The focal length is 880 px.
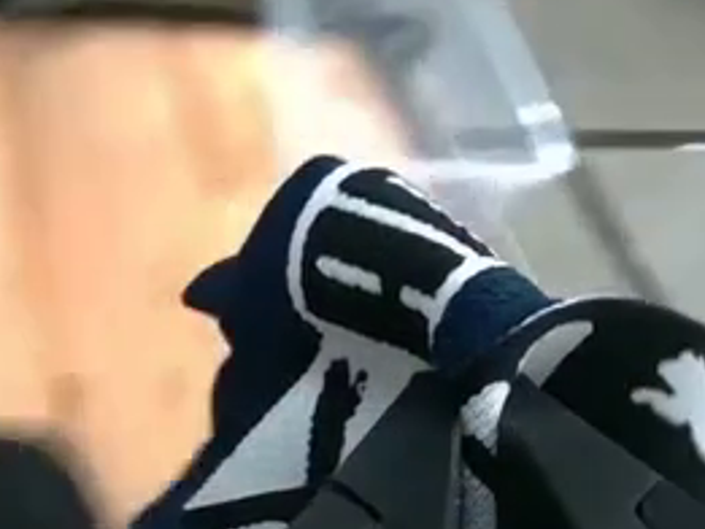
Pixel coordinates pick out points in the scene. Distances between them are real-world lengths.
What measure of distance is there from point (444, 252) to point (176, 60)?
0.733m

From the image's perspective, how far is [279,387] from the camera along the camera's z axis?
13.1 cm

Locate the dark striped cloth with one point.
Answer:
(474,341)

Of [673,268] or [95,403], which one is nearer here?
[95,403]

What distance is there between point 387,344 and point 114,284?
1.782ft

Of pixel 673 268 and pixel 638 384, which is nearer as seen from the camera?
pixel 638 384

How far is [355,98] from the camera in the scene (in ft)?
2.776

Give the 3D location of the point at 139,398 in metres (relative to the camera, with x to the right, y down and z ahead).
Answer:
(-0.139, 0.087, 0.582)

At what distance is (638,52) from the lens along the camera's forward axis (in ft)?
9.358

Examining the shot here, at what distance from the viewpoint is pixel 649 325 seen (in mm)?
102

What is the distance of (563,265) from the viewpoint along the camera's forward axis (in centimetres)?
208.3

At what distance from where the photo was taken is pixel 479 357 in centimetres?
10.2

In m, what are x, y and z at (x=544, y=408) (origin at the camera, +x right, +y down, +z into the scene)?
(0.020, 0.015, 0.092)

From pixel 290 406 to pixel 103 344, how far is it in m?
0.502

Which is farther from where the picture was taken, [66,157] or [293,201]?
[66,157]

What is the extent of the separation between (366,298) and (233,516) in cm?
3.5

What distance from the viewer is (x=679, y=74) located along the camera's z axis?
2845 mm

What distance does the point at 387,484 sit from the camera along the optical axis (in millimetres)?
74
